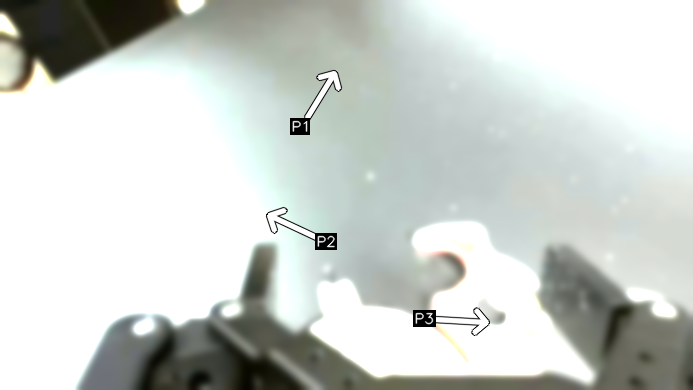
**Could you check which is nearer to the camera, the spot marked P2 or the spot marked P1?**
The spot marked P2 sits closer.

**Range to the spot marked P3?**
Around 30.2 centimeters.

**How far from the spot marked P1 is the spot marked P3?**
The distance is about 21.0 centimeters.

